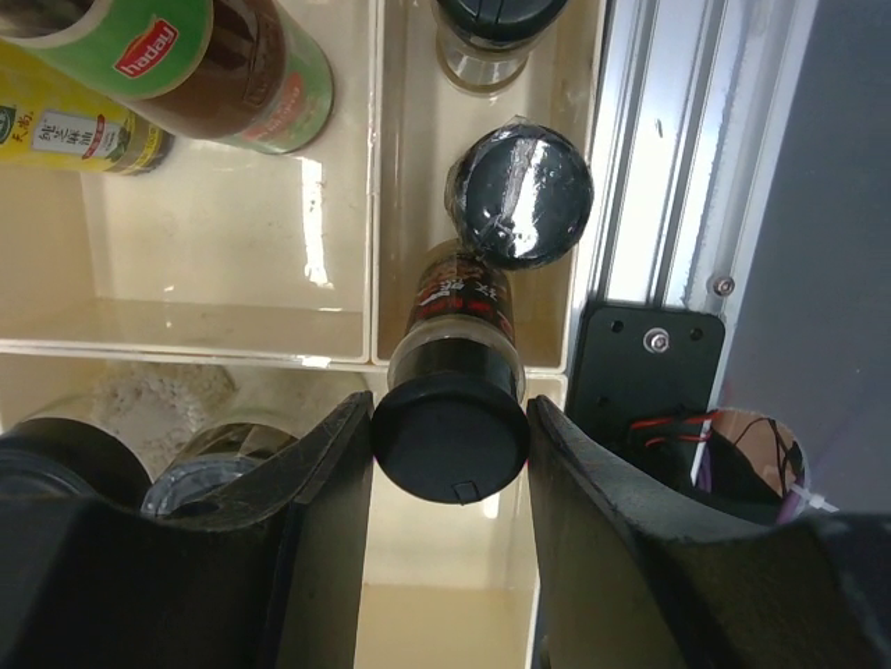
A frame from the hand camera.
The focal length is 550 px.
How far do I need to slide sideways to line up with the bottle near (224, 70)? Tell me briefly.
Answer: Approximately 5.7 centimetres to the left.
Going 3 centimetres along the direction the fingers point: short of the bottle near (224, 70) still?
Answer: Yes.
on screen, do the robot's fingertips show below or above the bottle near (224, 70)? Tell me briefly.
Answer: In the image, the robot's fingertips are below the bottle near (224, 70).
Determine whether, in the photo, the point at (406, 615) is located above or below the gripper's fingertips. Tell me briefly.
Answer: In the photo, the point at (406, 615) is below the gripper's fingertips.
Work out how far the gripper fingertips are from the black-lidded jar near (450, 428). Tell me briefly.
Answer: I estimate 1.8 centimetres.
